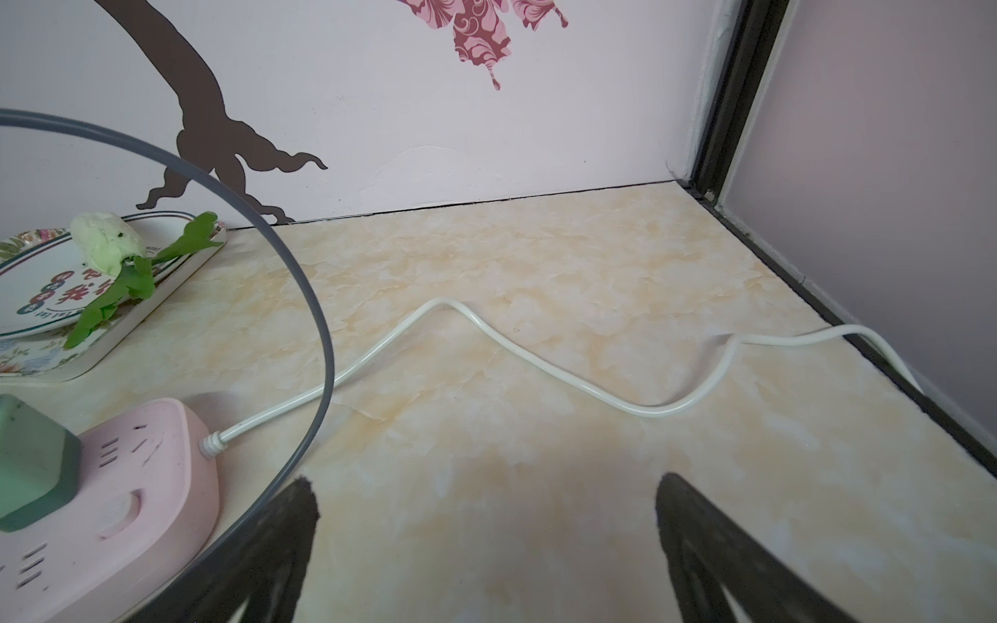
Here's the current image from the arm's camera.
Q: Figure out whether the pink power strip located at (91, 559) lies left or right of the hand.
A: left
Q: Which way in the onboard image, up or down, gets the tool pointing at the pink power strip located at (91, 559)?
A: down
